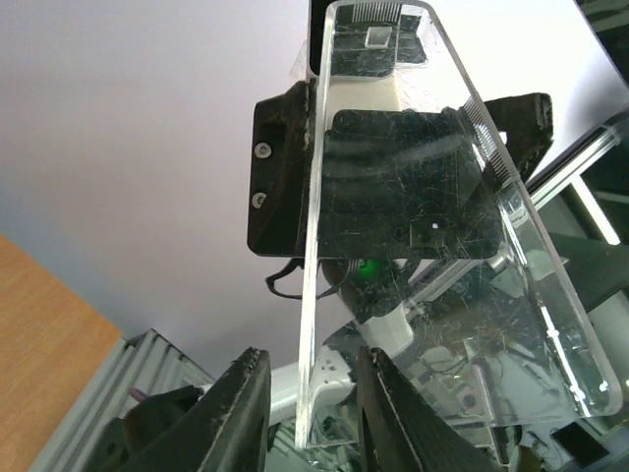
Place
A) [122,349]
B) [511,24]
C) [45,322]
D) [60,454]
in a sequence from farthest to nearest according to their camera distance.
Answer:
1. [511,24]
2. [122,349]
3. [45,322]
4. [60,454]

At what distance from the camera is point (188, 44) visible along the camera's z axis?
57.4 centimetres

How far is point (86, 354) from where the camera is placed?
0.527 meters

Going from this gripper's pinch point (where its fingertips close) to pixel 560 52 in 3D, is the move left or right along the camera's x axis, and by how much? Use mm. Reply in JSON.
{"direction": "right", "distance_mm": 447}

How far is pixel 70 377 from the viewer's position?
1.570 ft

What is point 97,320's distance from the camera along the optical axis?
0.591m

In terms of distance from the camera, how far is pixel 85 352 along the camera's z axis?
1.728 feet

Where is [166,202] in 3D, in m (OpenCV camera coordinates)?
(-0.237, -0.051, 0.628)

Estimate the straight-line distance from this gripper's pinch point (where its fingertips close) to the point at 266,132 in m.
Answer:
0.102

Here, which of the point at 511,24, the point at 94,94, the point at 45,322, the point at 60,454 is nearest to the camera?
the point at 60,454

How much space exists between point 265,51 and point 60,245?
1.479 ft

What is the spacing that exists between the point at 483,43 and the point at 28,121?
74.0 cm

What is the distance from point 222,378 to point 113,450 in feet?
1.578

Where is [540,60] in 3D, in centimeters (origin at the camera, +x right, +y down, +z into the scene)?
(40.9, -30.9, 68.2)

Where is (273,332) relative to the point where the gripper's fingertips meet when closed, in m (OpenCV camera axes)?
(-0.071, 0.154, 0.629)

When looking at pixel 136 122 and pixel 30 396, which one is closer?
pixel 30 396

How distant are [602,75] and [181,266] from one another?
84.4 centimetres

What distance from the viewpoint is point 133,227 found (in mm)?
630

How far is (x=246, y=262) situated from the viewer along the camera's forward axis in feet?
2.221

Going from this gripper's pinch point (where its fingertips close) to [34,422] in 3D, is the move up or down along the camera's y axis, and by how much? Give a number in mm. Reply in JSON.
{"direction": "down", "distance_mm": 167}

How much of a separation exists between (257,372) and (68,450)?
0.466 metres

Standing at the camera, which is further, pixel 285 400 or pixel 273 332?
pixel 273 332

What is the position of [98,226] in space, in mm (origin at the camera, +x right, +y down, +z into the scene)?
(-345, -11, 620)

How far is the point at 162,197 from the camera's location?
62.5 cm

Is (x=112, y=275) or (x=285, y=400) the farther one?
(x=112, y=275)

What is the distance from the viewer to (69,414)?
44.2cm

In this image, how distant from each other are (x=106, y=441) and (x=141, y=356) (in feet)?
0.579
